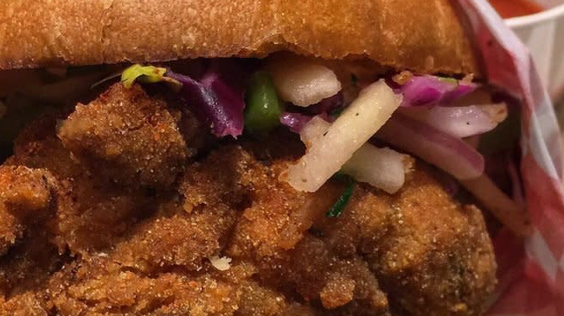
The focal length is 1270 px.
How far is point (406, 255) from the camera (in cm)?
20.8
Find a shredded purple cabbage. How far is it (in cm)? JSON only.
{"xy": [431, 90], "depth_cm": 21.3}
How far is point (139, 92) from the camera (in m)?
0.199
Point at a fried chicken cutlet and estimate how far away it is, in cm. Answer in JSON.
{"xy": [195, 261], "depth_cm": 20.3}
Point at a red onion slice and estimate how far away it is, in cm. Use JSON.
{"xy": [433, 147], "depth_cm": 22.2}
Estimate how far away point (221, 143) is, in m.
0.211
